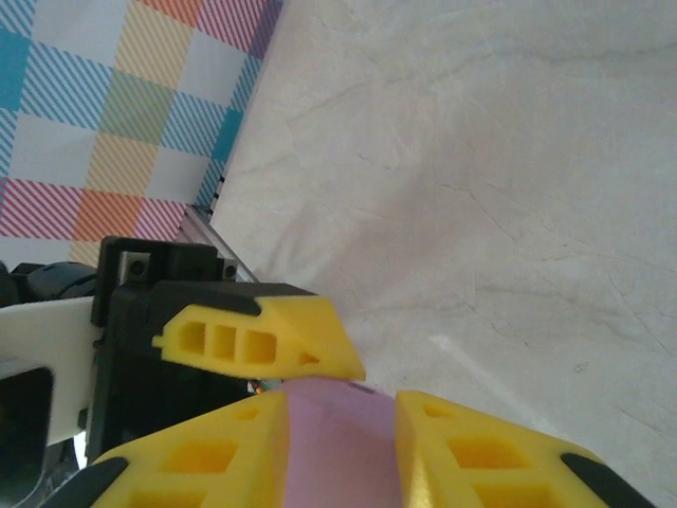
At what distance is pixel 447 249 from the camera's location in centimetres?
37.5

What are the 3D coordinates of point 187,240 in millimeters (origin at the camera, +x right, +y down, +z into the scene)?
(-247, -25, 704)

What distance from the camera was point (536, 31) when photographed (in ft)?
1.085

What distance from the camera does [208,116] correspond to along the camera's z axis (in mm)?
650

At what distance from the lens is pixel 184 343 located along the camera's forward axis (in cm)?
13.4

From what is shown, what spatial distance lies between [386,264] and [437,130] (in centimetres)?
13.7

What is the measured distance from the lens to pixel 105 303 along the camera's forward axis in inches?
6.00

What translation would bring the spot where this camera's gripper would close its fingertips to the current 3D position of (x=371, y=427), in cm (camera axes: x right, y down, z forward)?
(0.8, 0.6, 0.7)

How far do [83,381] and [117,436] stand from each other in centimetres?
2.4

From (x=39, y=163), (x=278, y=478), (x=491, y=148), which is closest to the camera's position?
(x=278, y=478)

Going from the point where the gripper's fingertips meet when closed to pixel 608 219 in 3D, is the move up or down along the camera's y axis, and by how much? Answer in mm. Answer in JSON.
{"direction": "up", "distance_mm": 60}

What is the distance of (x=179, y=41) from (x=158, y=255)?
51.9cm

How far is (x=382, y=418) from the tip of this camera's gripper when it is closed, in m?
0.014

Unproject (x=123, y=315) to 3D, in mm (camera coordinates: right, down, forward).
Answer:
(-71, 21, 141)

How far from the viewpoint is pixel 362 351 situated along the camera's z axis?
0.436 m

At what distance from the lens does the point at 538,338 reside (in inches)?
12.54

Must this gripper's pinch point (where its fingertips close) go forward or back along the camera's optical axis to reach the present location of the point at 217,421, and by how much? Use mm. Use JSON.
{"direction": "back", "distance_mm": 18}

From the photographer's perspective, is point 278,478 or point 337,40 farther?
point 337,40

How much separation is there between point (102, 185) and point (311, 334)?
0.597m

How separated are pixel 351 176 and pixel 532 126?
0.190 m

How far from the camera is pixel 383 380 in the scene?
16.38 inches

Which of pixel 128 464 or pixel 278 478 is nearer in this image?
pixel 128 464

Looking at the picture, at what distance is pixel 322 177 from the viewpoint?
490mm

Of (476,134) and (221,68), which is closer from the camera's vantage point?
(476,134)

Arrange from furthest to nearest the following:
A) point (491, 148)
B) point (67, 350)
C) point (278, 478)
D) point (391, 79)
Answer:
point (391, 79) > point (491, 148) > point (67, 350) > point (278, 478)

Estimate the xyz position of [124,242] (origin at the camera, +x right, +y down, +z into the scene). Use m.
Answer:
(-0.078, -0.005, 0.154)

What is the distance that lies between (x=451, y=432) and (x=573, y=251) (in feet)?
0.936
